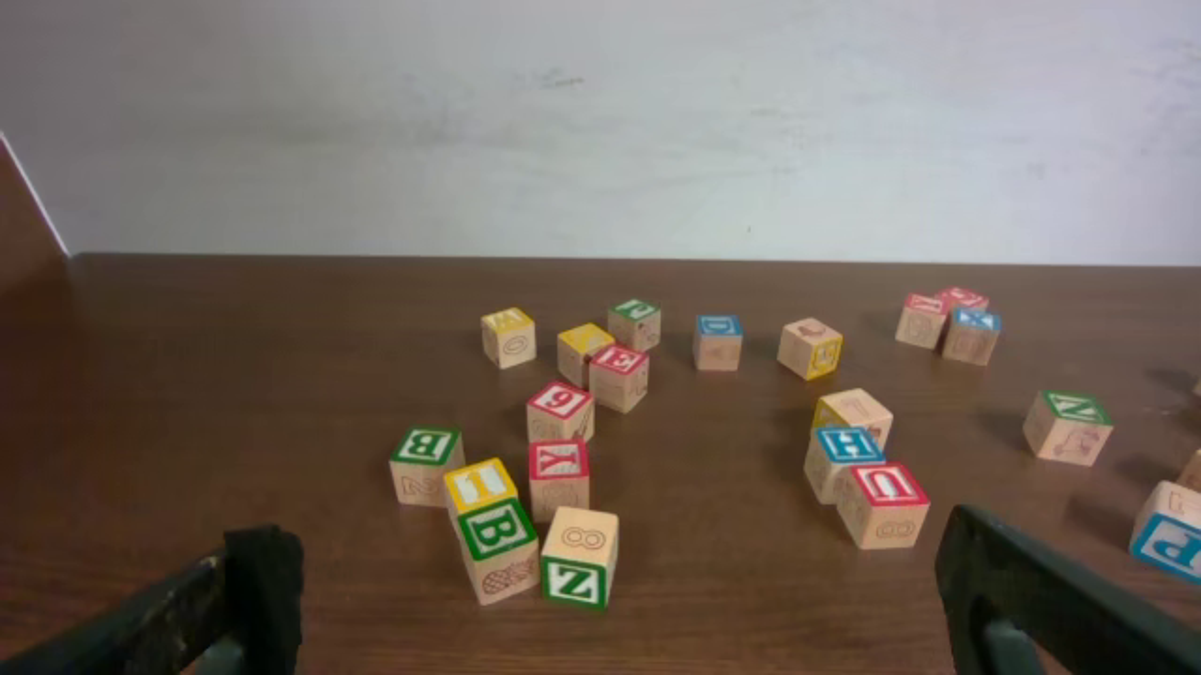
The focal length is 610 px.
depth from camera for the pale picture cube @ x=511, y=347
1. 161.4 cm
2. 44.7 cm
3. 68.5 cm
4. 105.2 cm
2.
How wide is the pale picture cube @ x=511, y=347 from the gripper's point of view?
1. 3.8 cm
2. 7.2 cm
1.
